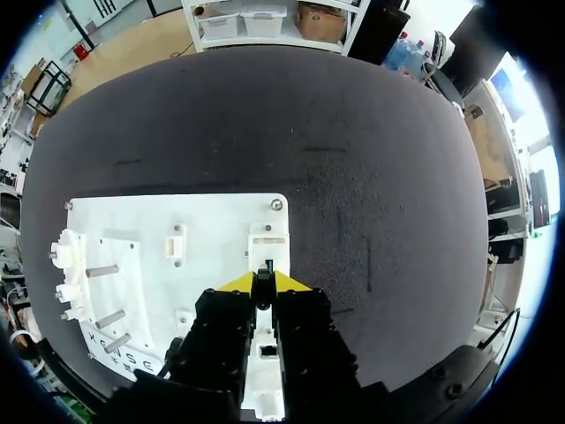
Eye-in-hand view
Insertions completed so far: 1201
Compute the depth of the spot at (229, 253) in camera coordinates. roughly 14.7 cm
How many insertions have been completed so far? 1201 insertions
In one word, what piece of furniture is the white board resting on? Table
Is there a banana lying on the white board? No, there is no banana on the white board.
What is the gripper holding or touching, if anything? It appears to be holding a small dark piece between its fingertips, over the white board.
